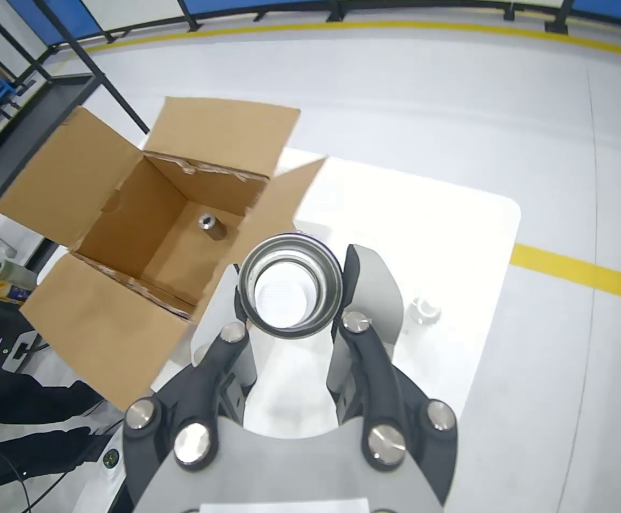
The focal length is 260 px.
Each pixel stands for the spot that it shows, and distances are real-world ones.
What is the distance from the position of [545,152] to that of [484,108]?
0.387 m

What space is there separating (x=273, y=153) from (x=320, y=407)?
393 mm

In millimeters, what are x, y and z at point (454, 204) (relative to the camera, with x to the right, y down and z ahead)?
(266, -91, 487)

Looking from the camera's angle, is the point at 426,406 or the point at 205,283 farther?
the point at 205,283

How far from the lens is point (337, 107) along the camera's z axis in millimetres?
1574

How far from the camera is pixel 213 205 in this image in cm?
57.7

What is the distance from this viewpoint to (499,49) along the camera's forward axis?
4.929 feet

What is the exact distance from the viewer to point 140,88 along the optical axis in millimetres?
2194

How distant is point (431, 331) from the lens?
1.339 feet

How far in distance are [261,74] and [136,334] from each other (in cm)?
215.5

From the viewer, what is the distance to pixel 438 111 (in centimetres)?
139.7

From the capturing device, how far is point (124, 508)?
0.596 meters

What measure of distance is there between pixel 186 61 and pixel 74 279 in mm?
2695

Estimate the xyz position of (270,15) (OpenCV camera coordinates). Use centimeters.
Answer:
(-36.8, -219.9, 225.3)

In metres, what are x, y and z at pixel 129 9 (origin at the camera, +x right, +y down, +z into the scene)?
(-1.978, -2.696, 2.530)

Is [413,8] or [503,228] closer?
[503,228]

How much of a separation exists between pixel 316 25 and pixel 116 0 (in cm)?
236.7

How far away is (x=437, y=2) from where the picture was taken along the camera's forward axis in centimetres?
164.4

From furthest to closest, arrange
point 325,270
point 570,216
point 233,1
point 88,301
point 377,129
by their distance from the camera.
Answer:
point 233,1, point 377,129, point 570,216, point 88,301, point 325,270

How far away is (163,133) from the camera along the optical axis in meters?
0.479

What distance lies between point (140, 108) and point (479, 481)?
9.695ft

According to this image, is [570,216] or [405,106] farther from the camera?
[405,106]

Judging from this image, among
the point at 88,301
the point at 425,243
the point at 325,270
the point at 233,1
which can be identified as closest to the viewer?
the point at 325,270
